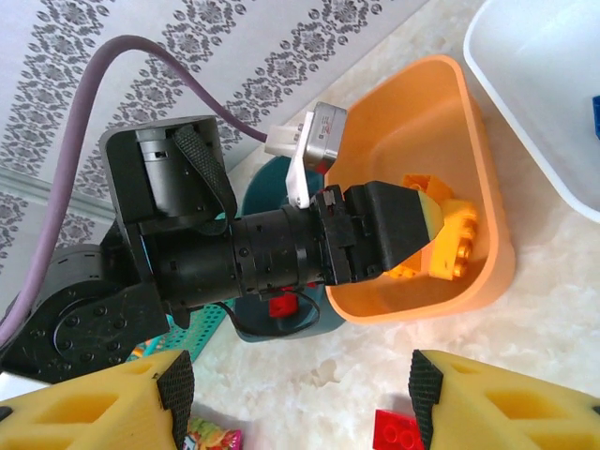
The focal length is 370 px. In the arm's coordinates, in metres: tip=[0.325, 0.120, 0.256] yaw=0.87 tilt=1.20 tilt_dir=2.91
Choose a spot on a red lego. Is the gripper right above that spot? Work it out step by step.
Red lego: pixel (398, 434)
Where the gripper would land: (592, 410)
Error right in the picture ≈ -0.134 m
Error up in the picture ≈ -0.011 m
Picture right, in the arm's axes = (cos(yaw), sin(yaw)) = (cos(0.87), sin(0.87)) = (0.645, 0.764)
Picture up, in the arm's axes = (-sin(yaw), cos(yaw)) = (-0.764, 0.645)
Move = error right × picture right + error up × picture up = -0.134 × (0.645, 0.764) + (-0.011) × (-0.764, 0.645) = (-0.078, -0.109) m
New position = tip + move = (0.325, 0.120) + (-0.078, -0.109) = (0.247, 0.011) m
Length of the move = √((-0.078)² + (-0.109)²) = 0.134 m
Lined up (within 0.02 m)? 0.134 ≥ 0.02, so no
